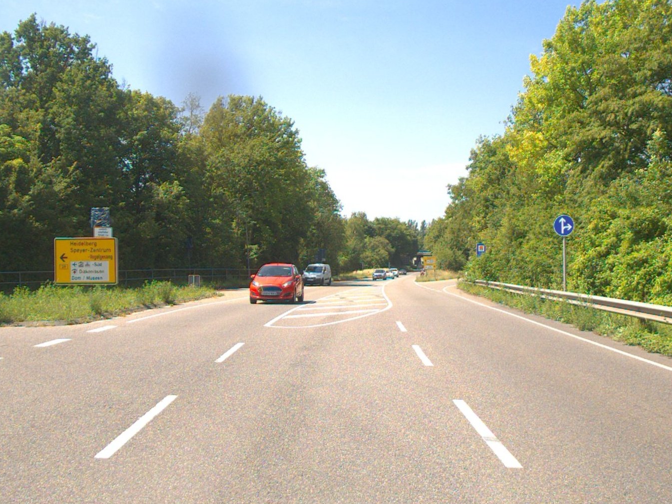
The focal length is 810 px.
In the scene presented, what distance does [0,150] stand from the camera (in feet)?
135

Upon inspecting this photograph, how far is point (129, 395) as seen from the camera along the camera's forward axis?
9000mm

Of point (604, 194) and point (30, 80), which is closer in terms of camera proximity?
point (604, 194)

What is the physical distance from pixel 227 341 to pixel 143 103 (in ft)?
146

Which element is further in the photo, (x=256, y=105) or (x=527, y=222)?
(x=256, y=105)

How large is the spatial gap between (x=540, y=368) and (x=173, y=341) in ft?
22.8

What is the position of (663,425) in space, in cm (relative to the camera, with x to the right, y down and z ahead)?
(309, 156, 752)

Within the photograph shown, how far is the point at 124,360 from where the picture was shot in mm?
12265

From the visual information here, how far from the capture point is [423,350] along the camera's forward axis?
1374 cm

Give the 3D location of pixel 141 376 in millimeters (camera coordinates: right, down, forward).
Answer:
(-2526, 1536, 10506)

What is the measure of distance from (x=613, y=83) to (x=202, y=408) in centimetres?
2609

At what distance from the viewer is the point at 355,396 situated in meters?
9.02

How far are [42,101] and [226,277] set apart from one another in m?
20.3

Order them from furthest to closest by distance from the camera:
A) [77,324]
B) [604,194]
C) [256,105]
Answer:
1. [256,105]
2. [604,194]
3. [77,324]

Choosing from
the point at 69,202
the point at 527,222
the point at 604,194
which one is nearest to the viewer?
the point at 604,194

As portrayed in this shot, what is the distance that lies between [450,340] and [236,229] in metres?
54.2

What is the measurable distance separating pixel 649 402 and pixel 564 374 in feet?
7.24

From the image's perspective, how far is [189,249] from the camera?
57488mm

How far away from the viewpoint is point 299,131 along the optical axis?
76.1m

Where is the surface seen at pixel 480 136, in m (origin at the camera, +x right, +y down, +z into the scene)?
(10.17, -7.75, 56.65)

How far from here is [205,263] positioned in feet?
200

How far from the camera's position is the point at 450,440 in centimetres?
683
